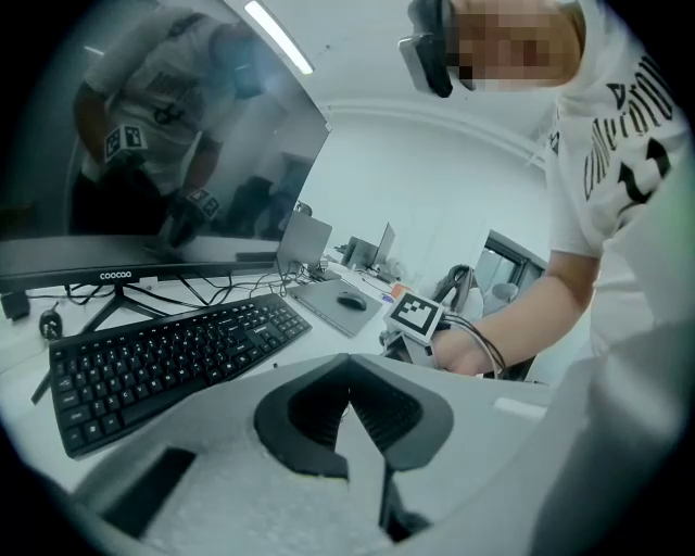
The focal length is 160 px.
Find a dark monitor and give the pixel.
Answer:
[142,141]

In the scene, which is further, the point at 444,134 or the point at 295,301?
the point at 444,134

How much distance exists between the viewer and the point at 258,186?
25.4 centimetres

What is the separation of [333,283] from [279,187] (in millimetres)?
487

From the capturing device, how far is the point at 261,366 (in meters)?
0.228

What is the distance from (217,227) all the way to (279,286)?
31.6 centimetres

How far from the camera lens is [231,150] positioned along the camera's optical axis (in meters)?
0.178

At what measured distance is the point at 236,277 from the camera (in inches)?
17.47

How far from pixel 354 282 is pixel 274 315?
672mm

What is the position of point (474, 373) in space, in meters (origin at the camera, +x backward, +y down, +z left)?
(-0.162, 0.126, -0.162)

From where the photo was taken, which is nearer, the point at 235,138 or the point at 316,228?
the point at 235,138

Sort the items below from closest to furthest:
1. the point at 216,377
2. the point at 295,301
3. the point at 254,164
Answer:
the point at 216,377
the point at 254,164
the point at 295,301

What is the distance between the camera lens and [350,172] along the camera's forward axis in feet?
7.408

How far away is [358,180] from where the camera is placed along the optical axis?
2.220 metres

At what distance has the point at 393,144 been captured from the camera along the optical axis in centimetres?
196.9

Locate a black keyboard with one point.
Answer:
(162, 358)

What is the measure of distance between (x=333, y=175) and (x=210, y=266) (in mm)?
2647

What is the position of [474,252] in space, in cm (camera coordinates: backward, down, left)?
(-170.5, -28.2, -153.3)

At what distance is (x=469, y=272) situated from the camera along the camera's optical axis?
3.540ft
